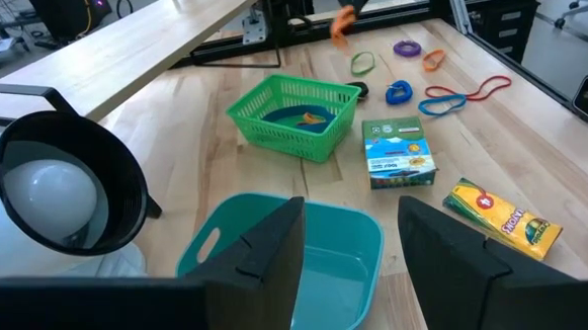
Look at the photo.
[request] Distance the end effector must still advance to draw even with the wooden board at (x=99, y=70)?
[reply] 280mm
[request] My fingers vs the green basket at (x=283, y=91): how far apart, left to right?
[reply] 72mm to the left
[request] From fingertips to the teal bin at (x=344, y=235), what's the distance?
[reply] 191mm
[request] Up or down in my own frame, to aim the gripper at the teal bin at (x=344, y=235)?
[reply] down
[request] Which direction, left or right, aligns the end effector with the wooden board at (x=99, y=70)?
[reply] left
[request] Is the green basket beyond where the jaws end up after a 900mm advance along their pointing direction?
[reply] nope
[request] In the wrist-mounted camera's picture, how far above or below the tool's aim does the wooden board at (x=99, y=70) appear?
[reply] 16mm up
